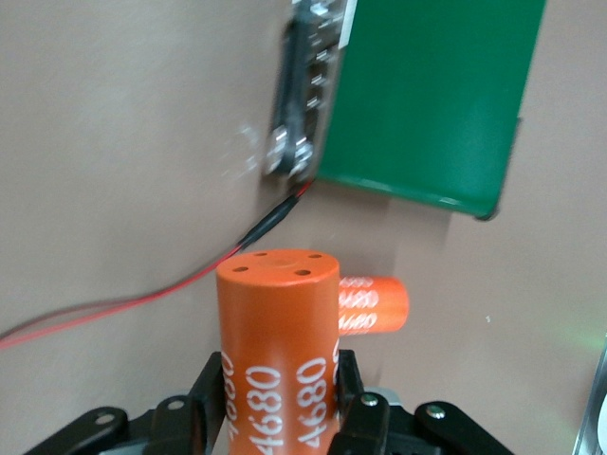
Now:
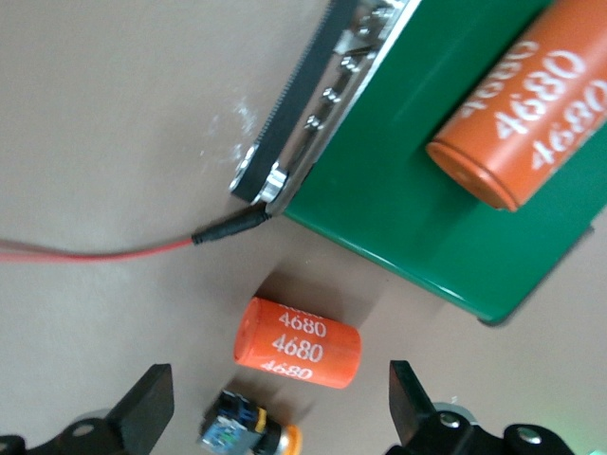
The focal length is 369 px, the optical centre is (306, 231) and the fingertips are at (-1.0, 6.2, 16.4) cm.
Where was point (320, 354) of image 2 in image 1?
[375, 297]
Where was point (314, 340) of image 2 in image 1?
[367, 288]
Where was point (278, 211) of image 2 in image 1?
[312, 177]
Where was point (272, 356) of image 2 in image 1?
[340, 312]
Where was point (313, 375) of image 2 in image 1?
[376, 320]
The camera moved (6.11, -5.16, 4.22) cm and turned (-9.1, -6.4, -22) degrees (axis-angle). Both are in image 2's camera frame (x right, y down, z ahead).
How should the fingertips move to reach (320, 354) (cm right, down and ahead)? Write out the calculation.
Same point in image 1: (375, 297)
Lens distortion: small
Without the rotation = (375, 297) rotated by (9.1, 6.4, 22) degrees = (397, 269)
Disparity in y = 269 - 354 = -85 px
Pixels from centre = 269 - 231 = 38 px
Depth = (focal length * move down - pixels from centre * move ahead) / disparity = (369 * (-5.16) - 38 * 4.22) / (-85) = (-1904.04 - 160.36) / (-85) = -2064.4 / (-85) = 24.3 cm
Right of the camera = (x - centre x) * depth / focal length = (320 - 306) * 24.3 / 369 = 0.9 cm
Down from the camera = (y - centre y) * depth / focal length = (354 - 231) * 24.3 / 369 = 8.1 cm
From the fingertips = (right, down, depth) - fingertips = (0.9, 8.1, 24.3) - (-1.0, 6.2, 16.4) = (1.9, 1.9, 7.9) cm
Would the fingertips close on that exact spot? no
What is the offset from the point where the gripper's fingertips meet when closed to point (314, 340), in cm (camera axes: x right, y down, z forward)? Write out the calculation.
Same point in image 1: (367, 288)
Lens distortion: small
Without the rotation = (367, 288) rotated by (9.1, 6.4, 22) degrees = (393, 257)
Disparity in y = 257 - 340 = -83 px
Pixels from centre = 257 - 231 = 26 px
Depth = (focal length * move down - pixels from centre * move ahead) / disparity = (369 * (-5.16) - 26 * 4.22) / (-83) = (-1904.04 - 109.72) / (-83) = -2013.76 / (-83) = 24.3 cm
Right of the camera = (x - centre x) * depth / focal length = (314 - 306) * 24.3 / 369 = 0.5 cm
Down from the camera = (y - centre y) * depth / focal length = (340 - 231) * 24.3 / 369 = 7.2 cm
From the fingertips = (right, down, depth) - fingertips = (0.5, 7.2, 24.3) - (-1.0, 6.2, 16.4) = (1.5, 1.0, 7.9) cm
Would the fingertips close on that exact spot? no
